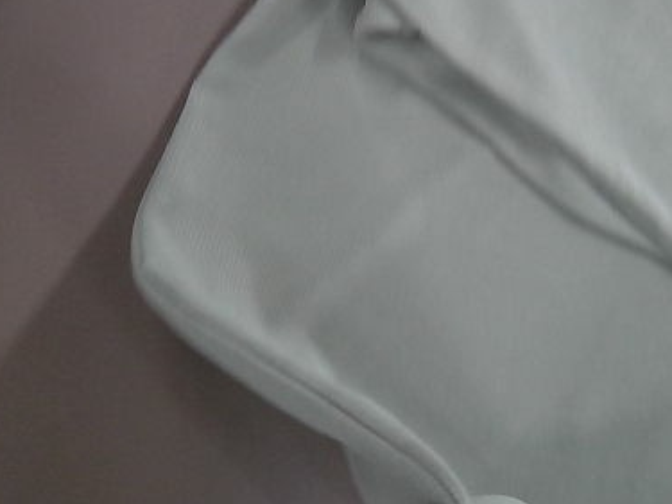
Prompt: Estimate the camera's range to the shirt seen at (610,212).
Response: 42.6 cm.

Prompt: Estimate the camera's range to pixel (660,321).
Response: 42.9 cm.

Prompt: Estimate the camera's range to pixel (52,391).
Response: 34.5 cm.

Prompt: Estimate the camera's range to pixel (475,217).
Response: 40.0 cm.

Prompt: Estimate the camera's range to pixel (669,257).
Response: 43.1 cm.

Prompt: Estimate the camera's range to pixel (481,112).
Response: 40.6 cm.

